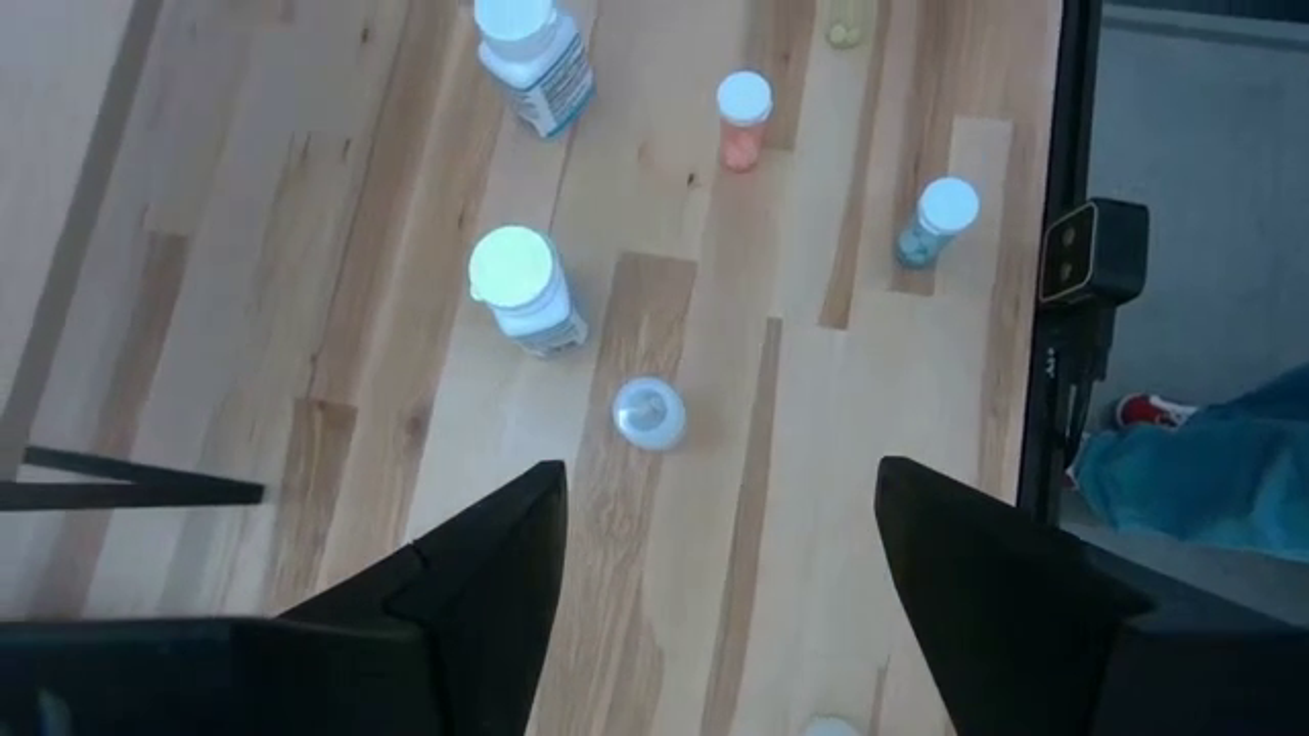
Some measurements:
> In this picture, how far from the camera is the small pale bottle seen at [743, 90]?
It's roughly 13.0 in from the lens.
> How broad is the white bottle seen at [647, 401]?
I'd say 1.3 in.
